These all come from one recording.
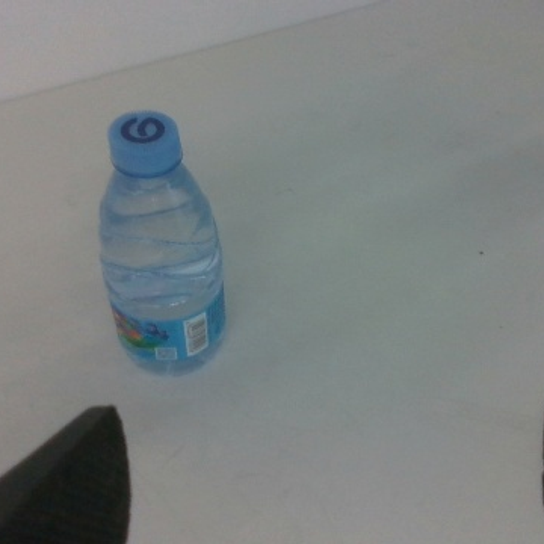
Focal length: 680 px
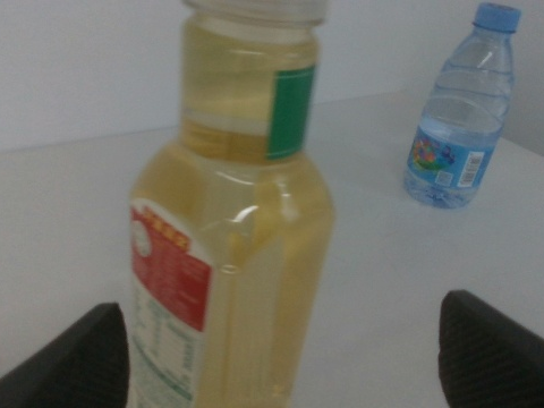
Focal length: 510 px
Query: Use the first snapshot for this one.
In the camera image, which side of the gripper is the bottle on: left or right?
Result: left
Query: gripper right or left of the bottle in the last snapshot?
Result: left
